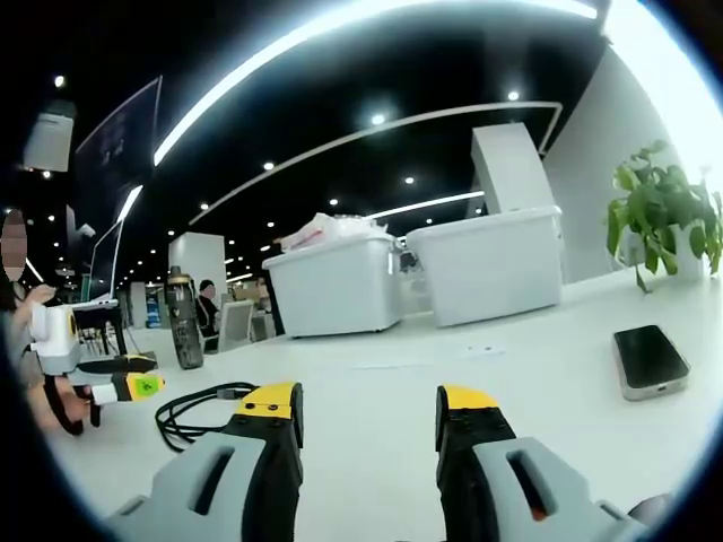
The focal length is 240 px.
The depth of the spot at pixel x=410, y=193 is 15 ft.
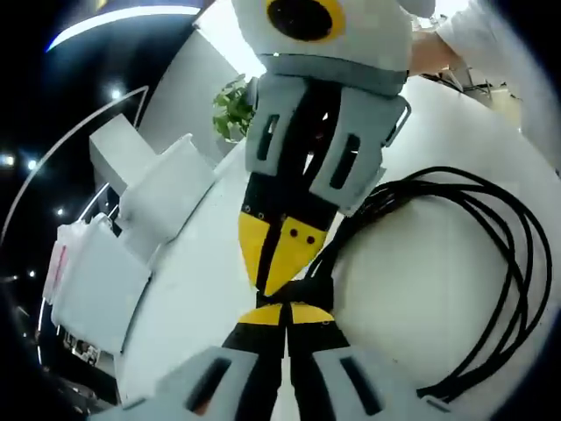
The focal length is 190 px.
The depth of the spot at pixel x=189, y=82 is 7 ft.
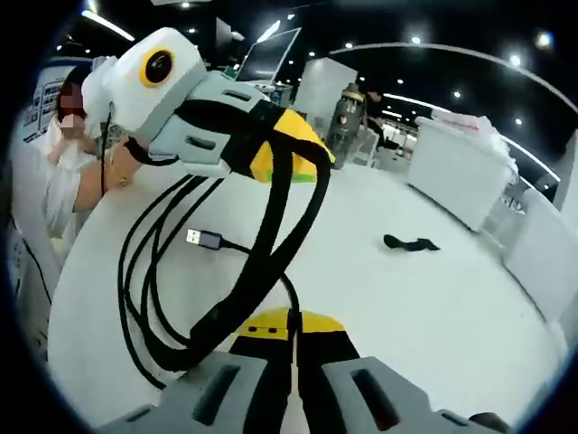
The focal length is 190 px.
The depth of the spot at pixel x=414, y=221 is 1 ft.
